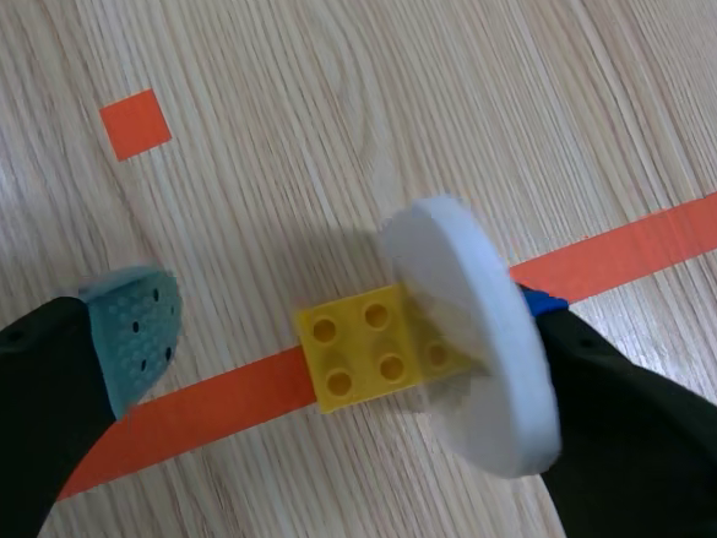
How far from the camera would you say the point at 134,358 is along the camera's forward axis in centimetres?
11.5

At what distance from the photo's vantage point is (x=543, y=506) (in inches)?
6.46

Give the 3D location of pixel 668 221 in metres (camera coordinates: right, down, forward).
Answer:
(0.117, -0.018, 0.179)

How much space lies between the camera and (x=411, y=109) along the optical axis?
0.178 m

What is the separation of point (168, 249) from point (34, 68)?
83 millimetres

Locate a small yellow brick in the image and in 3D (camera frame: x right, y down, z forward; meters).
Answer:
(367, 346), at (0.003, 0.023, 0.144)

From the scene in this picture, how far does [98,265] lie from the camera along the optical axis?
164 millimetres

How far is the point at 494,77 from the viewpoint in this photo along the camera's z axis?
0.597 feet

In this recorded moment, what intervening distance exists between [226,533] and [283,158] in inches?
5.09

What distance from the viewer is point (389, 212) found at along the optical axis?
0.566 ft

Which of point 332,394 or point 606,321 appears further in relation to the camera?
point 606,321

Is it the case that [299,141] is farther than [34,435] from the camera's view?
Yes

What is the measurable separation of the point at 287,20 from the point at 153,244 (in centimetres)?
9.6

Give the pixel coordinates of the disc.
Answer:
[476,337]

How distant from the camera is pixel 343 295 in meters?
0.168

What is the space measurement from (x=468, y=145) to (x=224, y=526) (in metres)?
0.158

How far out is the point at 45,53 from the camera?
0.563 ft

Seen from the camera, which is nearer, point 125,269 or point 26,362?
point 26,362

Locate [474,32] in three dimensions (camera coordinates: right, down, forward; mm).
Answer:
(45, -91, 184)
